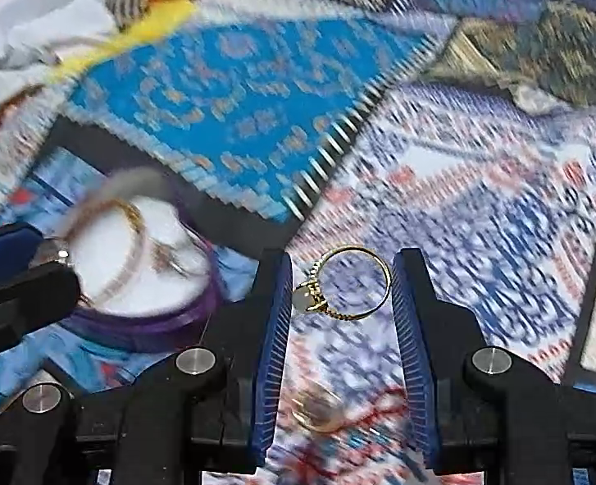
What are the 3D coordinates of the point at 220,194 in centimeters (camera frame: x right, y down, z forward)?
(-4.7, -2.8, 30.9)

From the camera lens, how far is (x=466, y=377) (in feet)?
0.261

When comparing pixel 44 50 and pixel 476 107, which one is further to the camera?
pixel 44 50

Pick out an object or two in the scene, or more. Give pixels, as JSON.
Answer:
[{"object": "gold ring", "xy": [347, 284]}]

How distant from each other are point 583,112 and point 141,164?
0.289 metres

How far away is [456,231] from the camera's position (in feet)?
0.740

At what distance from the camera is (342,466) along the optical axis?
0.171m

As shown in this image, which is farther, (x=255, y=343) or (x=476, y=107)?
(x=476, y=107)

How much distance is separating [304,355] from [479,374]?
0.425 ft

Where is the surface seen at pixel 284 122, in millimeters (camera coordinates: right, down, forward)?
(-9, -79, 329)

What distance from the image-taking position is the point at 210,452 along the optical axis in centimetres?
6.9

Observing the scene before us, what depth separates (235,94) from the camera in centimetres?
35.1

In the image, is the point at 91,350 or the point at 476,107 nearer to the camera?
the point at 91,350

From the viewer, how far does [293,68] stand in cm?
37.2

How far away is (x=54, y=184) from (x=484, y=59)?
0.352 meters

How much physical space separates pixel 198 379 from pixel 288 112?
27.9cm

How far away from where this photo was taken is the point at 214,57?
369mm

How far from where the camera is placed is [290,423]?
0.608 ft
